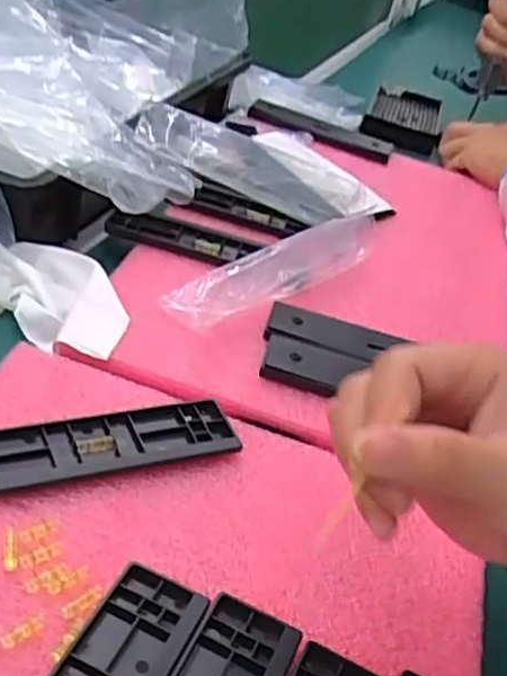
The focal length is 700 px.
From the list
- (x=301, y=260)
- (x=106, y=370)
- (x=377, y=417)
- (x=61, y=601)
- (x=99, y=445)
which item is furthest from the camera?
(x=301, y=260)

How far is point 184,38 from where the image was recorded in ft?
2.696

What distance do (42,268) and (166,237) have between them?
0.102m

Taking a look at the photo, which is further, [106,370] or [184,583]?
[106,370]

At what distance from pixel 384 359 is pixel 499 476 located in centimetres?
5.9

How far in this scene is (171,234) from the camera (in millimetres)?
571

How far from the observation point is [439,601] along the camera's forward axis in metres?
0.344

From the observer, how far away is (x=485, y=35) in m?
0.886

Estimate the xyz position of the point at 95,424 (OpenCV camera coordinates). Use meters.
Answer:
(-0.089, 0.049, 0.383)

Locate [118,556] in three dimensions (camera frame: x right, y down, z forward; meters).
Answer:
(-0.065, 0.104, 0.319)

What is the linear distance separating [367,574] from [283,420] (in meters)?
0.116

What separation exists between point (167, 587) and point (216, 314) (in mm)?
218

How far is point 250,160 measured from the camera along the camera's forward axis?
61.4 cm

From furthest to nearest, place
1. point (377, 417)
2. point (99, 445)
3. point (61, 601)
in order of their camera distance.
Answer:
point (99, 445)
point (61, 601)
point (377, 417)

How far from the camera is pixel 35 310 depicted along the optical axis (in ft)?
1.530

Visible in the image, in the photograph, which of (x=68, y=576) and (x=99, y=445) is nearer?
(x=68, y=576)

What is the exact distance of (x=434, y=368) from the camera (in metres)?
0.271

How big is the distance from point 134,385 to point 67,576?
147 mm

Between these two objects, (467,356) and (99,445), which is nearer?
(467,356)

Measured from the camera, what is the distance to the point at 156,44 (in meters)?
0.828

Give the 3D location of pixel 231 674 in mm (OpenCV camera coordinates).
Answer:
(-9, 144, 280)

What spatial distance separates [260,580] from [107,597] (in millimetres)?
77

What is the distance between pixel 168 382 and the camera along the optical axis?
436 millimetres
